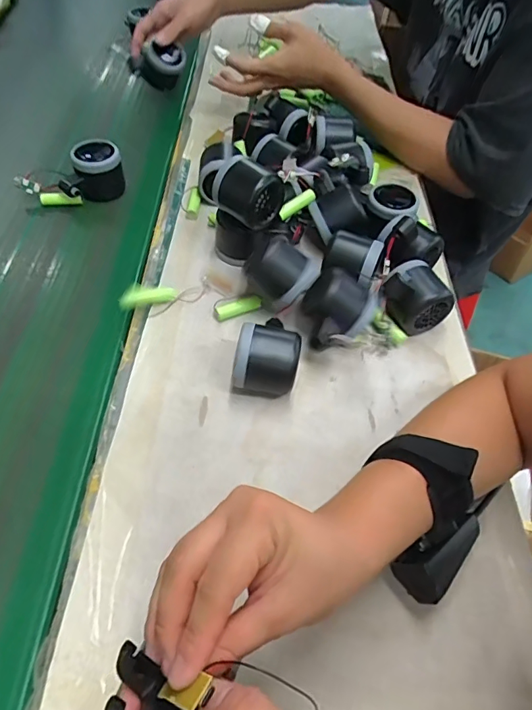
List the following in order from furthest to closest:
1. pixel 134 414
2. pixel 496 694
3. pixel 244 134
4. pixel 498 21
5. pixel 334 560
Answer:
pixel 244 134
pixel 498 21
pixel 134 414
pixel 496 694
pixel 334 560

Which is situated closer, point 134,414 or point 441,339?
point 134,414

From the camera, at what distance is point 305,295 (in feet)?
1.554

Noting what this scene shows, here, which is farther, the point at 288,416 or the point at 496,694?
the point at 288,416

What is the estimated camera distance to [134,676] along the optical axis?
20.6 centimetres

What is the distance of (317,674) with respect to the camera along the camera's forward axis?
0.305 metres

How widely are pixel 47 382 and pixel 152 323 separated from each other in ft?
0.375

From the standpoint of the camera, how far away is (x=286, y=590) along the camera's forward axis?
0.220 meters

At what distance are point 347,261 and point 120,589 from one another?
370 millimetres

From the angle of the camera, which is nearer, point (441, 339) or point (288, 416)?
point (288, 416)

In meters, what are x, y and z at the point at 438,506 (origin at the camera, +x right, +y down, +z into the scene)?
(0.109, 0.096, 0.300)

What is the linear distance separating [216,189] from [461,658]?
0.451 metres

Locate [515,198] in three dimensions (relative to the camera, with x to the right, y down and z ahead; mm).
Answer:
(335, -210, 639)

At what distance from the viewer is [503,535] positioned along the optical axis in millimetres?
363

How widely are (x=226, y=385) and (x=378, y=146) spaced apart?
475 millimetres

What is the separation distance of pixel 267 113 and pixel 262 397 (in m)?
0.440

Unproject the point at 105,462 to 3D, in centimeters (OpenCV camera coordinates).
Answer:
(-13.1, 8.7, 38.8)

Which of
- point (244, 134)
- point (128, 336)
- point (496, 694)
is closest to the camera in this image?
point (496, 694)

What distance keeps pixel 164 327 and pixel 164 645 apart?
12.64 inches

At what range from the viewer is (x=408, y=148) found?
69.3 cm

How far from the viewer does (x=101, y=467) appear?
1.281 ft

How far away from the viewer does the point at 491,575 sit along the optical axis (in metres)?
0.345

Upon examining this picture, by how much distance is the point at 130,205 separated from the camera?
0.645 meters
